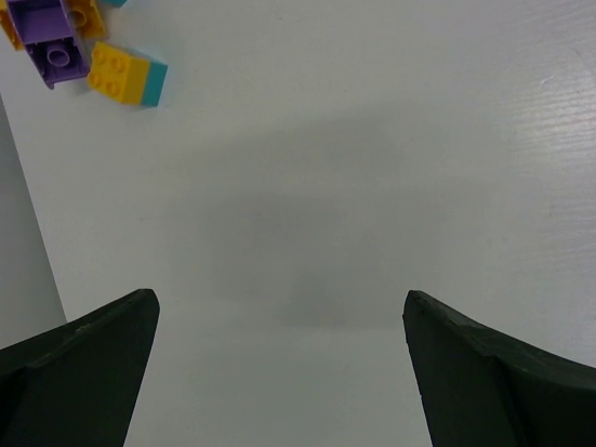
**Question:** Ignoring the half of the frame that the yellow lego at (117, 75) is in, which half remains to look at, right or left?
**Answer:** right

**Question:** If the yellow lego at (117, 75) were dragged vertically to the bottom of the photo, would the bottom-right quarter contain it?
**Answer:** no

